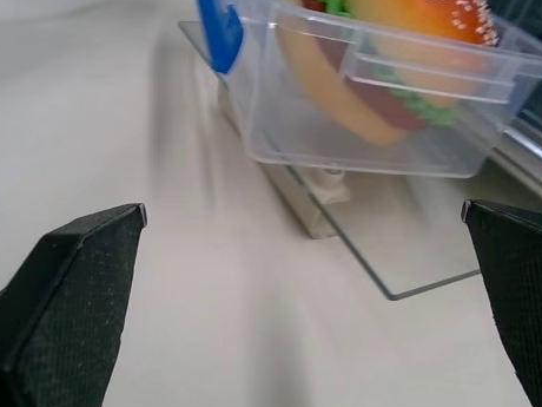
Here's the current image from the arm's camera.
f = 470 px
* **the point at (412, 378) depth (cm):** 16.7
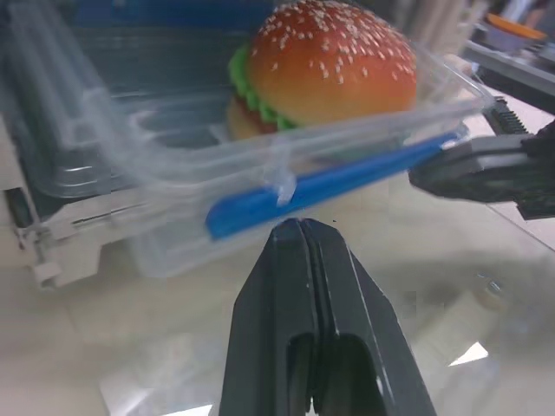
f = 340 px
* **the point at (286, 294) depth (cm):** 6.4
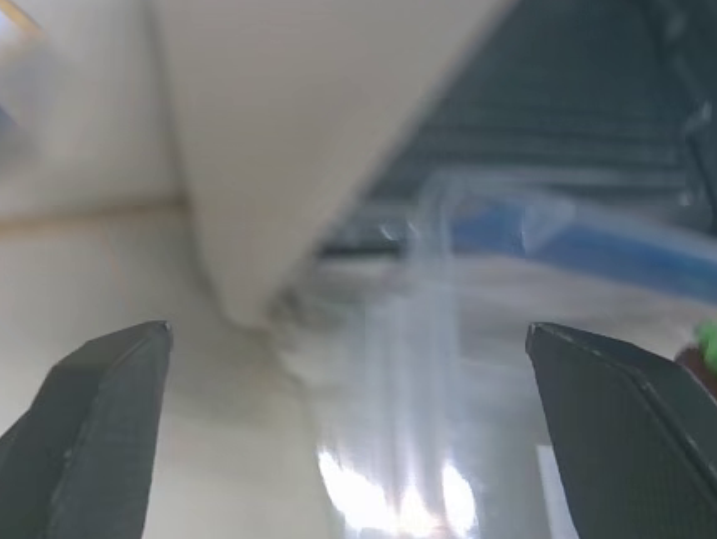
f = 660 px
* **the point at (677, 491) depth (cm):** 6.7
